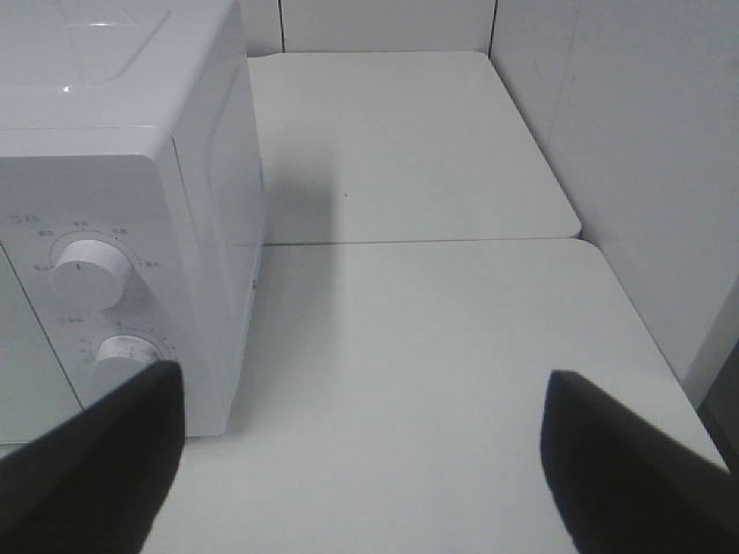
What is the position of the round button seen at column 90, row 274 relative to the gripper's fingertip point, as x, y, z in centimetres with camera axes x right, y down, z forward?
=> (-14.6, -2.2, 18.2)
